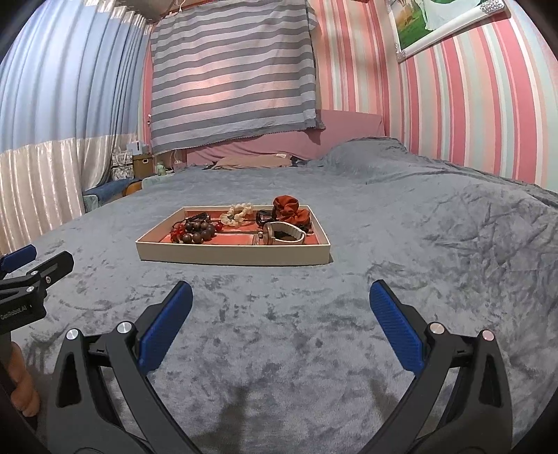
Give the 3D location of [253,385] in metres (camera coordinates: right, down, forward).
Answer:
(-0.021, 0.138, 0.143)

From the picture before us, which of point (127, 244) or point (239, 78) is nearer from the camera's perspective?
point (127, 244)

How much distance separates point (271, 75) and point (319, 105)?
569 millimetres

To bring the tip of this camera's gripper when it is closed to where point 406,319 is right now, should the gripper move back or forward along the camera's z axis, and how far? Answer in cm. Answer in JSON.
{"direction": "back", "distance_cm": 5.9}

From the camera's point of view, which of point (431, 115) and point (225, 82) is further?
point (225, 82)

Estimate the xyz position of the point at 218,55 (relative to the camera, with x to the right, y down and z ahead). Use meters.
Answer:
(-0.601, -1.670, 1.618)

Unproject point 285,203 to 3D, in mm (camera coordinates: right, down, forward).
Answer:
(14, -43, 491)

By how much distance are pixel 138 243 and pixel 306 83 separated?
1.941 metres

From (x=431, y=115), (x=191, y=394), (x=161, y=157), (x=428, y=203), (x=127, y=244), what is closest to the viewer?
(x=191, y=394)

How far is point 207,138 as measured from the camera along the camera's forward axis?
190.6cm

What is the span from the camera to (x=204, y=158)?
198.8cm

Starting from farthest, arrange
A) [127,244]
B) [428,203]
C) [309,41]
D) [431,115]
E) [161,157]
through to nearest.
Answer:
[161,157] > [309,41] > [431,115] > [428,203] > [127,244]

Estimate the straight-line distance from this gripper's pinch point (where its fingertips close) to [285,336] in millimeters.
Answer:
107

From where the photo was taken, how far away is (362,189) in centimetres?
80.8

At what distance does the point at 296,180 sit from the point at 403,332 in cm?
104.4

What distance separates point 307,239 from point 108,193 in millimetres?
1949

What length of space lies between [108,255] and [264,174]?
1059 millimetres

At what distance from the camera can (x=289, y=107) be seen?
5.953ft

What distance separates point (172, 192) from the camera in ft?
2.945

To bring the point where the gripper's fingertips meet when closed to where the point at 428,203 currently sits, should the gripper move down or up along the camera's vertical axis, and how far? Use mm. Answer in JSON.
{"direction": "up", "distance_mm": 83}

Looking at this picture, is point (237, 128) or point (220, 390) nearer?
point (220, 390)

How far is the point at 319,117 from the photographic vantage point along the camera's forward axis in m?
1.852

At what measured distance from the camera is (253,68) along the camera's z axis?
167.7cm

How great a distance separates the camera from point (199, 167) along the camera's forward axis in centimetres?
179.0

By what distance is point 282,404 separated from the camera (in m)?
0.126

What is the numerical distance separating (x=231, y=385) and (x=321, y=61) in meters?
2.461

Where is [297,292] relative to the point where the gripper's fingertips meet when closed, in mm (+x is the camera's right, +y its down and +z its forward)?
(23, 53, 137)
